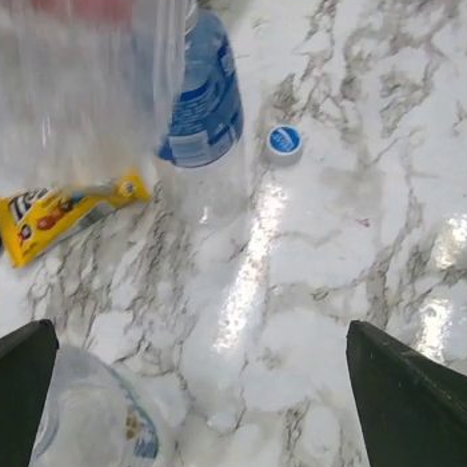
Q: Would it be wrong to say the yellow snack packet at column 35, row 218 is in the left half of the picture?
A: no
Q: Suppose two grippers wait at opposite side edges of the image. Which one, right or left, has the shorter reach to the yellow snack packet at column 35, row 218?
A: left
